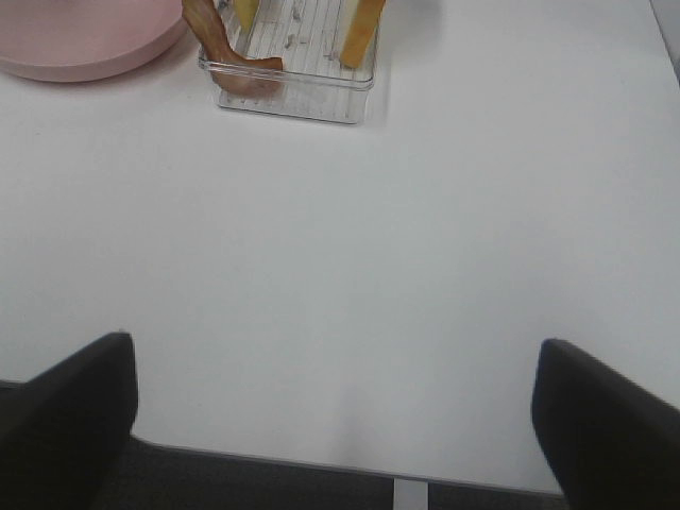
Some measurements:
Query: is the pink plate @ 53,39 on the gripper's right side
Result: No
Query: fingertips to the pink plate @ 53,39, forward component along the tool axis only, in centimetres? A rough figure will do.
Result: I'd say 38 centimetres.
